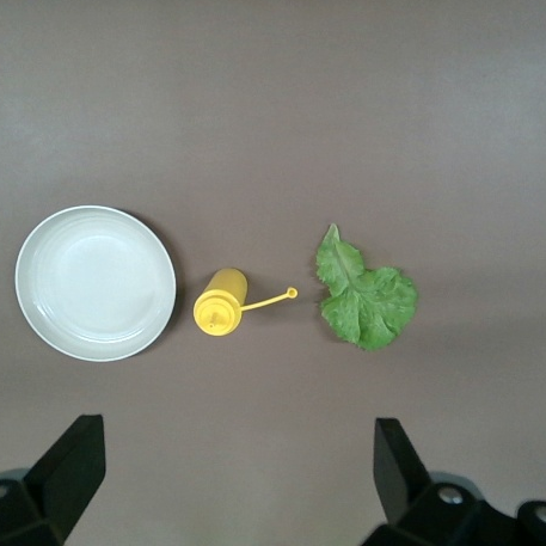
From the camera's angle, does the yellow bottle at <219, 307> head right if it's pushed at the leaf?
yes
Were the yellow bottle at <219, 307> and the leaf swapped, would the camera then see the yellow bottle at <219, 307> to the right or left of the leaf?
right
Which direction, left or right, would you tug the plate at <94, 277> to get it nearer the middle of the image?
right
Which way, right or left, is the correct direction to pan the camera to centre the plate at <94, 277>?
left
